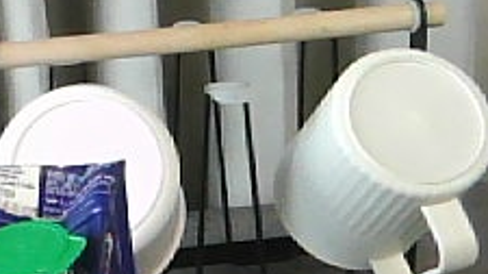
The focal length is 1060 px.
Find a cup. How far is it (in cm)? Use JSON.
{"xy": [378, 166], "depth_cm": 46.4}
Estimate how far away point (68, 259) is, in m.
0.290
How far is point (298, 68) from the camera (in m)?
0.623
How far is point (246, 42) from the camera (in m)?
0.532
